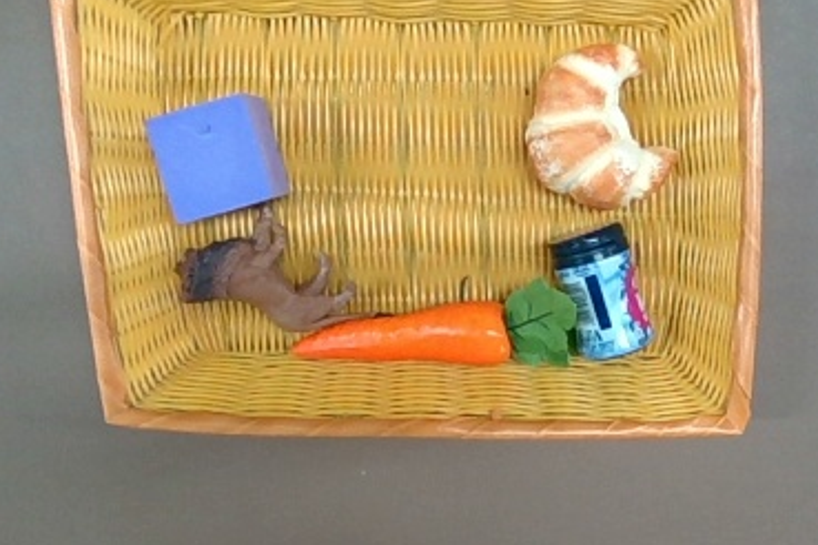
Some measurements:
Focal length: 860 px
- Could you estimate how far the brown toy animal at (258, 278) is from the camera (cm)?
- I'd estimate 53.3 centimeters.
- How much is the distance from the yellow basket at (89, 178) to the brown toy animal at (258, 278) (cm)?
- Roughly 11.0 centimeters.
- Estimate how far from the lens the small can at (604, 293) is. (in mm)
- The camera is 511 millimeters from the small can at (604, 293).
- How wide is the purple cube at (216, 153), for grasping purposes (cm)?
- It's about 6.7 centimeters across.
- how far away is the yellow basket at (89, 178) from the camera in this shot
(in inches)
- That's 19.2 inches.
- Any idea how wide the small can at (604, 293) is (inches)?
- roughly 1.5 inches
